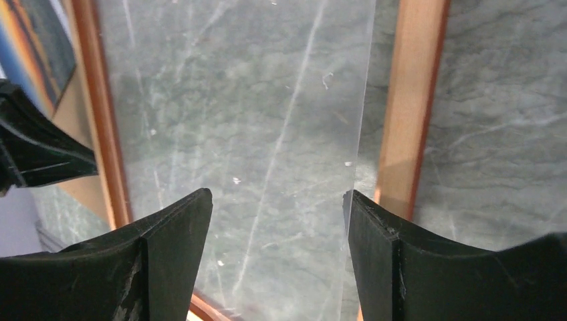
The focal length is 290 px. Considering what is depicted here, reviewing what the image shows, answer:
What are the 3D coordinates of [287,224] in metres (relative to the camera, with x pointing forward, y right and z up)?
(0.212, -0.001, -0.047)

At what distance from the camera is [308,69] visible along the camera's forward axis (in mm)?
171

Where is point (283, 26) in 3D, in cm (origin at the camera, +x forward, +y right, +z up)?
(17.3, -0.3, 8.0)

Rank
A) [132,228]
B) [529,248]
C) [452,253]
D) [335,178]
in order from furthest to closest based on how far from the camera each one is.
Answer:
[335,178], [132,228], [452,253], [529,248]

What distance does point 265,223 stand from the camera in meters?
0.225

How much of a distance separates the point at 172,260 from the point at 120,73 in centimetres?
25.8

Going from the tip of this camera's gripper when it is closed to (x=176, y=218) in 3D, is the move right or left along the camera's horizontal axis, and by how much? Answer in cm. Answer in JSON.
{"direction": "left", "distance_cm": 3.5}

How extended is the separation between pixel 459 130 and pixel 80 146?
0.364 metres

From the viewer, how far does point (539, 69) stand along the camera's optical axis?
11.4 centimetres

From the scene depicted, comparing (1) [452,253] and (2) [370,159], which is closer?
(1) [452,253]

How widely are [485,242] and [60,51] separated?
17.81 inches

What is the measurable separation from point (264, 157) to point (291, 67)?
6.6 centimetres

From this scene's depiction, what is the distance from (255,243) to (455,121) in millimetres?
172

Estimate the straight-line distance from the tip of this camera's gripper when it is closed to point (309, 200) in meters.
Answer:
0.051

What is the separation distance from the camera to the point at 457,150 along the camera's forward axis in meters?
0.138

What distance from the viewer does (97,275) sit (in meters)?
0.061

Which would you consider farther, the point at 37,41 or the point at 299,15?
the point at 37,41

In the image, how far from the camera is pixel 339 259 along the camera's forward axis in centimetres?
19.4

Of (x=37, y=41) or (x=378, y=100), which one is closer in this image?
(x=378, y=100)

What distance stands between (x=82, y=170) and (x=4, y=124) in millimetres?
79

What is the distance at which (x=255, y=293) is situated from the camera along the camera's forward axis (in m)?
0.255

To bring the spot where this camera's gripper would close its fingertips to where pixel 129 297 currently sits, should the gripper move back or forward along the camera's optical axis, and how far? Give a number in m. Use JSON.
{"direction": "back", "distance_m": 0.075}

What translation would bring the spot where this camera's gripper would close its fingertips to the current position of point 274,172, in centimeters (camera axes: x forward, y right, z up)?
(5.7, -0.4, 0.9)

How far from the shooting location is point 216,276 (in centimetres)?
28.4

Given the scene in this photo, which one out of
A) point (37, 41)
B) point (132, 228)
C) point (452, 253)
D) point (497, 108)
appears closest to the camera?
point (452, 253)

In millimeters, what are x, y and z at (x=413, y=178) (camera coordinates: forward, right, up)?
(147, 63, -10)

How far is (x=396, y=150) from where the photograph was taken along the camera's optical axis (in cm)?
14.5
